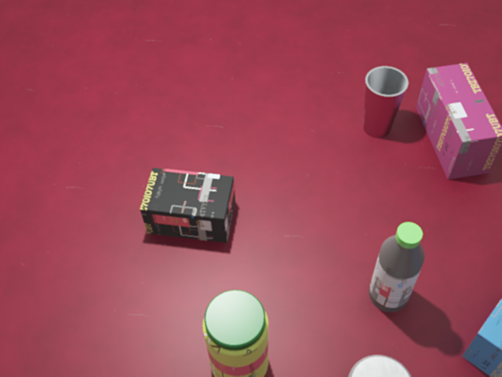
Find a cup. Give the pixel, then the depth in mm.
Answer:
[382,104], 999 mm

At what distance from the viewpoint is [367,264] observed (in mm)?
935

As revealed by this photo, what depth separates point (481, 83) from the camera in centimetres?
114.6

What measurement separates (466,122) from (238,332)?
0.502 metres

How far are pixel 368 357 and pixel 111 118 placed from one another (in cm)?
60.6

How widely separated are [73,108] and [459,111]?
0.664m

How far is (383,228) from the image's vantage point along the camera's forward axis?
0.970 meters

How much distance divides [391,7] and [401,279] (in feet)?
2.233

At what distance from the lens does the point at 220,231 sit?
93.5cm

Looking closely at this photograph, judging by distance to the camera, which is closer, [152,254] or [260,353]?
[260,353]

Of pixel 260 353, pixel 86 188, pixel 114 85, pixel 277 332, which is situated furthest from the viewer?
pixel 114 85

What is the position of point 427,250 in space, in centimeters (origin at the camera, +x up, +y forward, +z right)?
(-9.3, 94.6, 26.7)

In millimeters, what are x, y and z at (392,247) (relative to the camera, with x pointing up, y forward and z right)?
(-75, 790, 178)

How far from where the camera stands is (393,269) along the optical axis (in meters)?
0.797

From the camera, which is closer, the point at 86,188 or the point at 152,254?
the point at 152,254

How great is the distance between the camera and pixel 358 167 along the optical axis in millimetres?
1040

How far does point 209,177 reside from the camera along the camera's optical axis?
0.950 meters

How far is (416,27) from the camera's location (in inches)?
48.79
